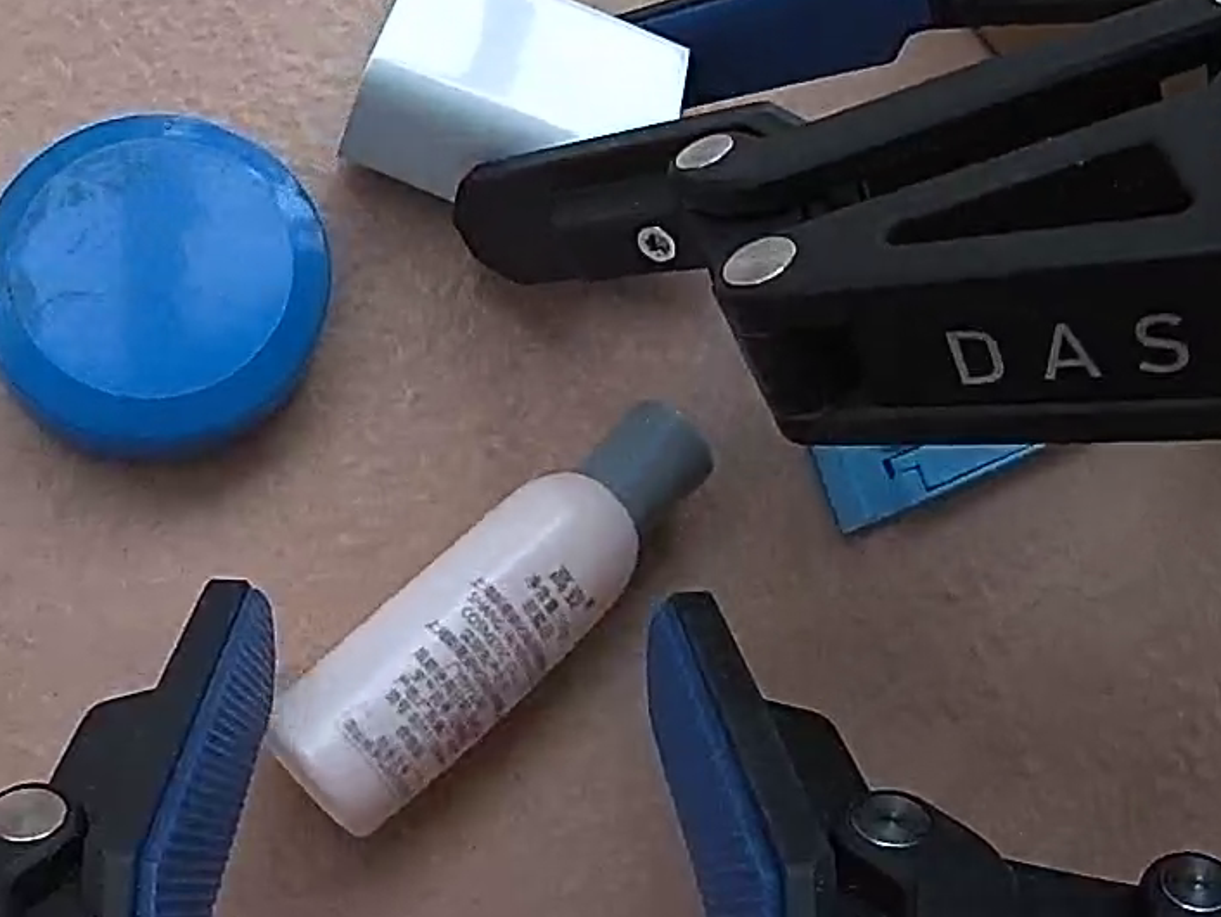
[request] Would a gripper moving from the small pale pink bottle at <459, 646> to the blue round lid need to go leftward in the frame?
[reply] Yes
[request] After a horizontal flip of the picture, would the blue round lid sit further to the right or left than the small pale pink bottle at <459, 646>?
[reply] Right
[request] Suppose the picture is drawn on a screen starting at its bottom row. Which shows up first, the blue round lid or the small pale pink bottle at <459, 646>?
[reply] The small pale pink bottle
